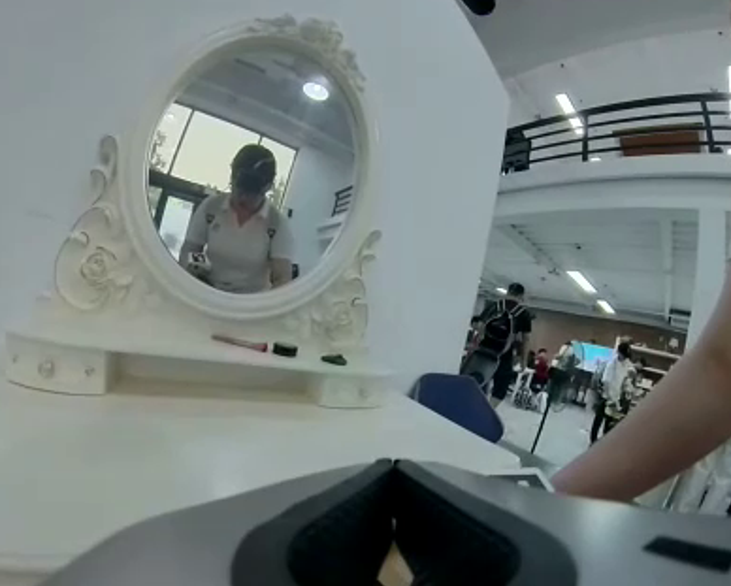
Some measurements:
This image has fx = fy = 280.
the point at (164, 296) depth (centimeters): 48.3
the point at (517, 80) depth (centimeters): 359.0
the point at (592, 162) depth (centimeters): 213.6
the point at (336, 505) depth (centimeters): 6.8
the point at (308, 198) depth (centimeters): 65.7
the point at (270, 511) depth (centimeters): 6.3
